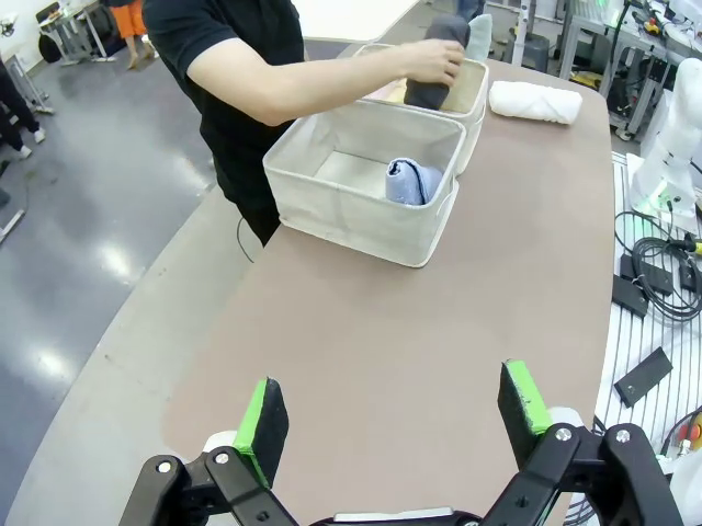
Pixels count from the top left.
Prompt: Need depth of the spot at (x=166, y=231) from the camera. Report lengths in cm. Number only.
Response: 190.7

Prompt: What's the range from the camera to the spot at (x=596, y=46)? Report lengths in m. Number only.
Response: 2.076

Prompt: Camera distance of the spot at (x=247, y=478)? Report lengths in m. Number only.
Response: 0.083

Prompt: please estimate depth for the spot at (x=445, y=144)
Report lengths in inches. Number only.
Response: 26.2

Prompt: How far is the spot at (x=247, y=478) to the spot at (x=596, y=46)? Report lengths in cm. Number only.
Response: 308.0

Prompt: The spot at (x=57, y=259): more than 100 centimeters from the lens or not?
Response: yep

